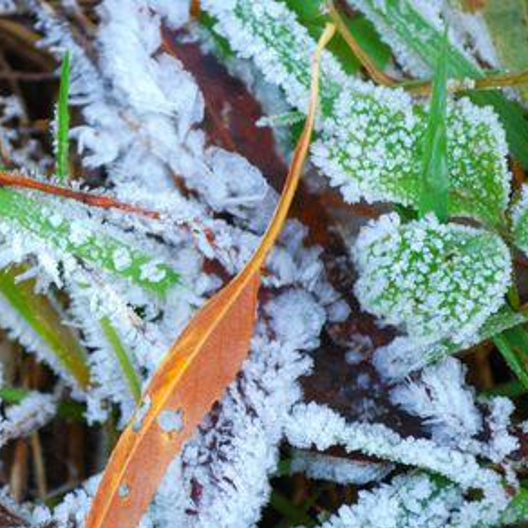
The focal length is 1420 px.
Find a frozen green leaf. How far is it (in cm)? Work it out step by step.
Pixel: (398, 150)
Endpoints: (322, 131), (507, 174)
Span in the image = sqrt((507 - 322)^2 + (174 - 131)^2) = 190 px
Real span ≈ 2.5 cm
Distance = focal length * real span / span in the image = 1420 * 2.5 / 190 = 18.7 cm
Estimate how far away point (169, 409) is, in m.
0.18
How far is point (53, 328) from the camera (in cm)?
20.6
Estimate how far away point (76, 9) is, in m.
0.21
